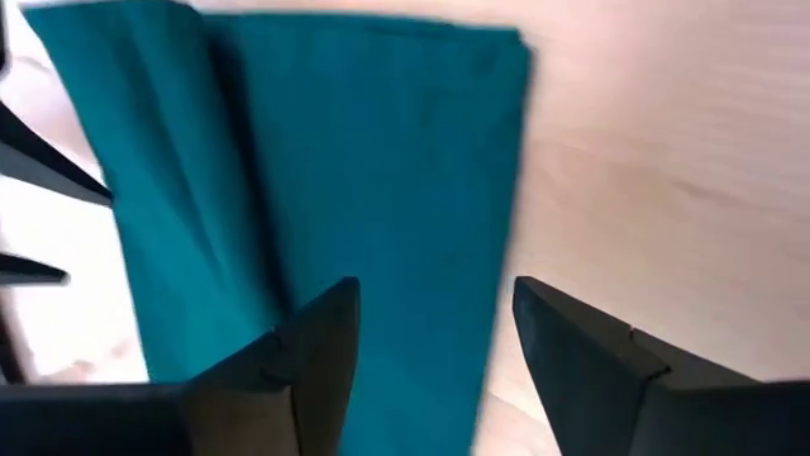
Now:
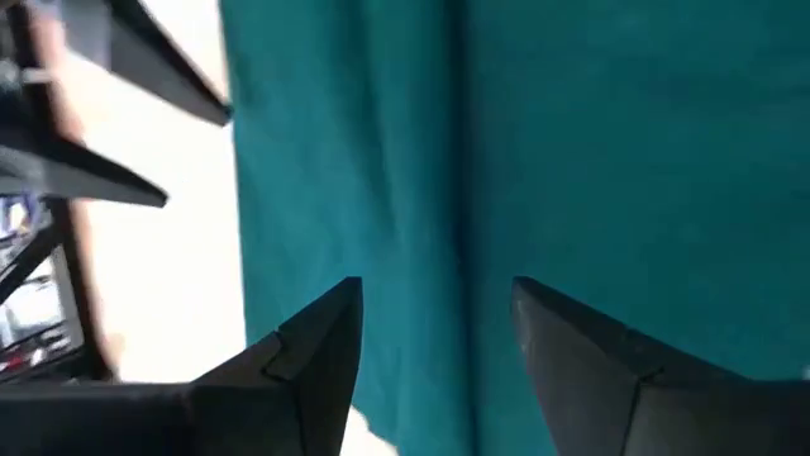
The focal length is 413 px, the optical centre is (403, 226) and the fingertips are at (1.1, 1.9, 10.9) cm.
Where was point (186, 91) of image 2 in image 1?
[66, 183]
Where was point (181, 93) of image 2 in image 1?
[62, 184]
